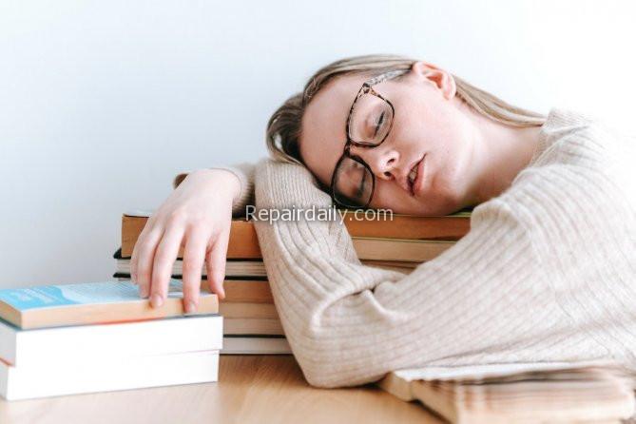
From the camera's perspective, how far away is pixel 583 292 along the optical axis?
1.00 meters

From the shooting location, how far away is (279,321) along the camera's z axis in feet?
3.94

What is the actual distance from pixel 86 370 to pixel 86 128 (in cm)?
89

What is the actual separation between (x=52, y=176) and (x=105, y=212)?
135mm

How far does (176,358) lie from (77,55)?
95 cm

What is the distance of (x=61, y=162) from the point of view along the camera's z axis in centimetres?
174

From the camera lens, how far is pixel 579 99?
1746mm

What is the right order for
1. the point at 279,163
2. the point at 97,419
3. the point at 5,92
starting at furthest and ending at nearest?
the point at 5,92 → the point at 279,163 → the point at 97,419

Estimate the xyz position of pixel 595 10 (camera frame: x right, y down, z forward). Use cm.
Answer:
(60, -43, 173)

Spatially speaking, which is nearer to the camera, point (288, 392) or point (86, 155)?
point (288, 392)

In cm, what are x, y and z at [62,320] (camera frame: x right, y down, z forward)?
(-30, 13, 94)

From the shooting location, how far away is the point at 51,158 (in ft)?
5.69

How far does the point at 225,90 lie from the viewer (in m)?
1.75

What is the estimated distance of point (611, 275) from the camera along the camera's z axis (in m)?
1.01

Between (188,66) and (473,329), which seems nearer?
(473,329)

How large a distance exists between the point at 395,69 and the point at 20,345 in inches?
31.8

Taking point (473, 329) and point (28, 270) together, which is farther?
point (28, 270)

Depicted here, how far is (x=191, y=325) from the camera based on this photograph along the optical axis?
3.30 ft

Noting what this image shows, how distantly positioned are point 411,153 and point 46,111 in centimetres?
86

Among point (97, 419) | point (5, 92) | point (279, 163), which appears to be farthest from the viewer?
point (5, 92)

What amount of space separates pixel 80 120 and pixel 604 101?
1.14 metres

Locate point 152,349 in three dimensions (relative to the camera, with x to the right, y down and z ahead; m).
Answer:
(-0.20, 0.17, 0.99)

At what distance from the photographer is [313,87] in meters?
1.46
